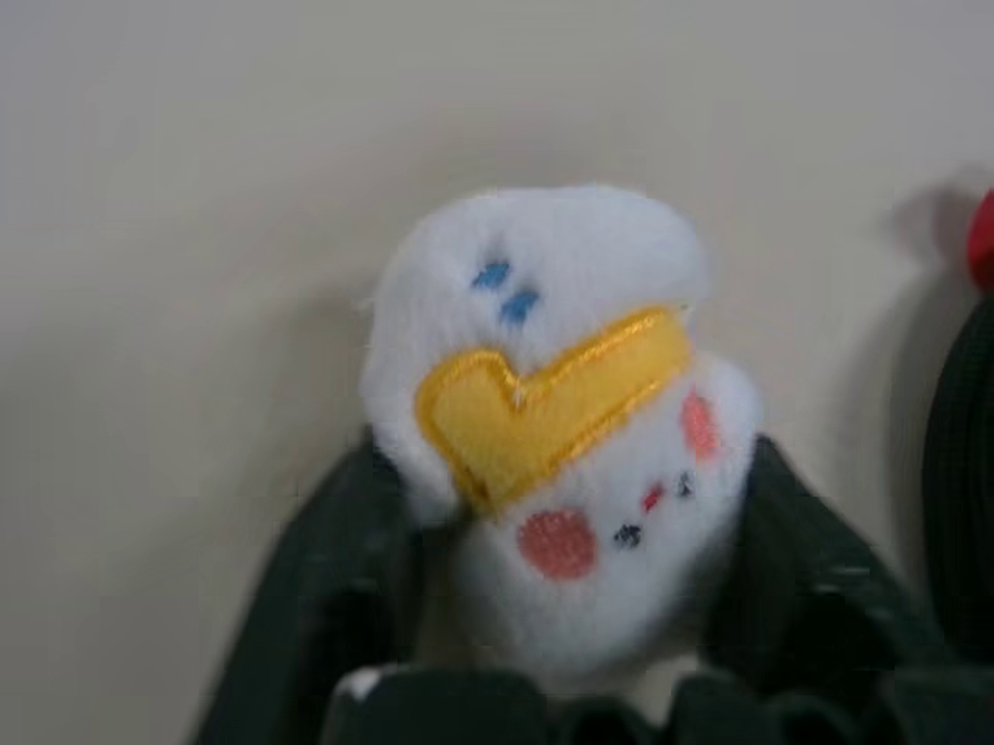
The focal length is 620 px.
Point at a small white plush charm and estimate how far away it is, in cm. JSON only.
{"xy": [544, 399], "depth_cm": 7.4}
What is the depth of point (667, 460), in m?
0.074
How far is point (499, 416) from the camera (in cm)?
7.5
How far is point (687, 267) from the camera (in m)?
0.084
